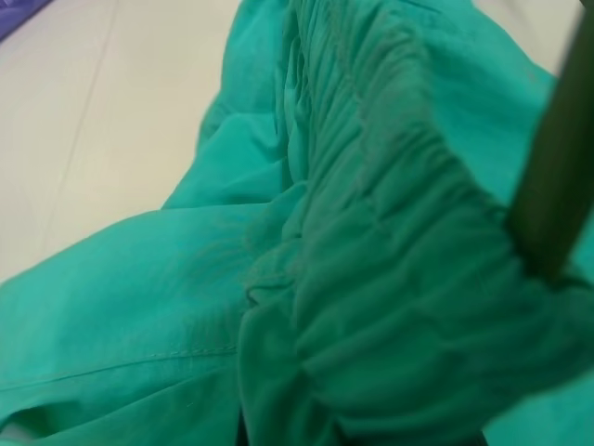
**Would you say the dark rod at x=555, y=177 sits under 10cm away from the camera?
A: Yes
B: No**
A

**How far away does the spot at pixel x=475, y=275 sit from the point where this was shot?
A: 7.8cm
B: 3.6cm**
A

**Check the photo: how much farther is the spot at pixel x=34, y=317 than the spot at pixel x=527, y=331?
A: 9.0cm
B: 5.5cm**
A

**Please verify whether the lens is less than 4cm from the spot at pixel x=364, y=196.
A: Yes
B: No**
B

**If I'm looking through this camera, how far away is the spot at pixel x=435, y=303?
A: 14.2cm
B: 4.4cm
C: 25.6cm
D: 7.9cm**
D

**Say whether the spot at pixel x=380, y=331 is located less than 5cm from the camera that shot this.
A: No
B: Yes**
A

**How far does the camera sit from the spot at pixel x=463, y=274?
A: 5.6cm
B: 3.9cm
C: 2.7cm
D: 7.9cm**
D

